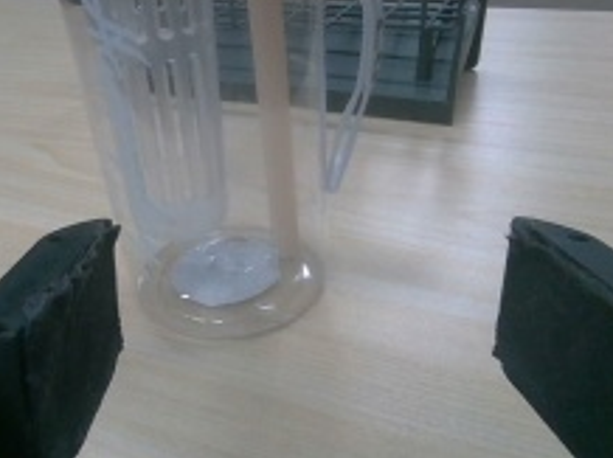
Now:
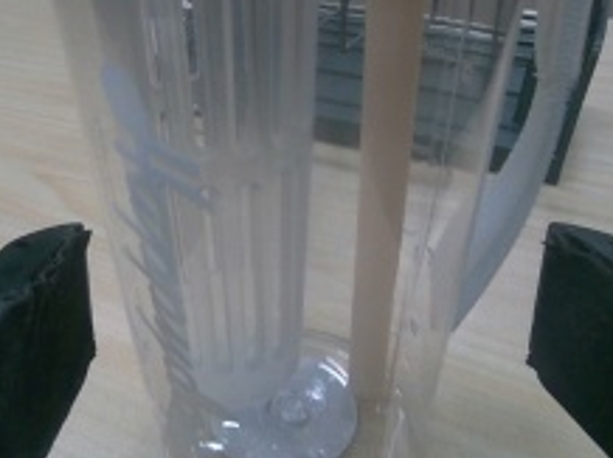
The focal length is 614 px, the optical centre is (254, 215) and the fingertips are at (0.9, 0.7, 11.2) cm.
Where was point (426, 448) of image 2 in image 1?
[326, 280]
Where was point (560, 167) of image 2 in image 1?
[452, 112]
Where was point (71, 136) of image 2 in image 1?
[62, 117]
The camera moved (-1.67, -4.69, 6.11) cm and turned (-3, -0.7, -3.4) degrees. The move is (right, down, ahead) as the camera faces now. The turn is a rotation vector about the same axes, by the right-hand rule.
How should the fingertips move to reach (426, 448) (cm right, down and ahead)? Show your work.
Match in image 1: (326, 280)
Lens distortion: small
Corrected for the turn = (326, 280) rotated by (3, 0.7, 3.4) degrees = (330, 252)
Shift in y = 252 - 448 = -196 px
Pixels from centre = 252 - 215 = 37 px
Depth = (focal length * move down - pixels from centre * move ahead) / shift = (614 * (-4.69) - 37 * 6.11) / (-196) = (-2879.66 - 226.07) / (-196) = -3105.73 / (-196) = 15.8 cm
Right of the camera = (x - centre x) * depth / focal length = (426 - 254) * 15.8 / 614 = 4.4 cm
Down from the camera = (y - centre y) * depth / focal length = (448 - 215) * 15.8 / 614 = 6.0 cm
Offset = (right, down, depth) - fingertips = (4.4, 6.0, 15.8) - (0.9, 0.7, 11.2) = (3.5, 5.3, 4.6) cm
Between the fingers? no
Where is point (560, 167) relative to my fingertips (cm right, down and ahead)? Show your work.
Match in image 1: (452, 112)
Lens distortion: small
Corrected for the turn = (452, 112) rotated by (3, 0.7, 3.4) degrees = (469, 91)
Shift in x = 469 - 560 = -91 px
Pixels from centre = 469 - 254 = 215 px
Depth = (focal length * move right - pixels from centre * move ahead) / shift = (614 * (-1.67) - 215 * 6.11) / (-91) = (-1025.38 - 1313.65) / (-91) = -2339.03 / (-91) = 25.7 cm
Right of the camera = (x - centre x) * depth / focal length = (560 - 254) * 25.7 / 614 = 12.8 cm
Down from the camera = (y - centre y) * depth / focal length = (167 - 215) * 25.7 / 614 = -2.0 cm
Offset = (right, down, depth) - fingertips = (12.8, -2.0, 25.7) - (0.9, 0.7, 11.2) = (11.9, -2.7, 14.5) cm
Between the fingers? no
